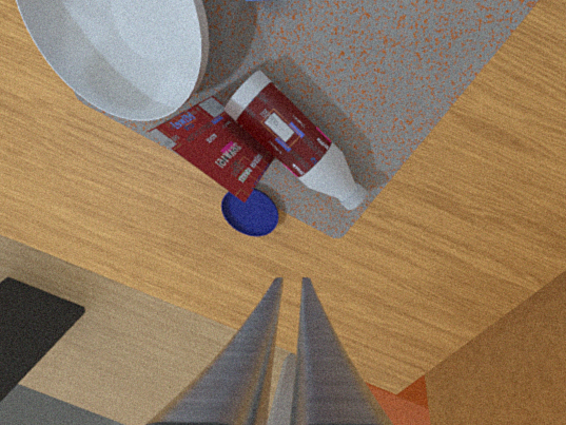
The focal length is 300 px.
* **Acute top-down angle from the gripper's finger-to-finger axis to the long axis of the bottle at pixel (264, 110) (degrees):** 44°
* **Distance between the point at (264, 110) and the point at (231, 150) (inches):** 2.0 inches
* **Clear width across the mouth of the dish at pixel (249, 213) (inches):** 3.0 inches
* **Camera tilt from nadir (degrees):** 39°
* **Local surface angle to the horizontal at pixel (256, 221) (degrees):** 1°
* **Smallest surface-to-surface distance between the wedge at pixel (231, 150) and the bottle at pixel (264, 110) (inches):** 0.3 inches
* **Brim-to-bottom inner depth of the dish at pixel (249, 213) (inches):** 0.4 inches
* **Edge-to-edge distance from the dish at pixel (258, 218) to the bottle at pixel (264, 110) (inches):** 2.6 inches
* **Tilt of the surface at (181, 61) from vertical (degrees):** 66°
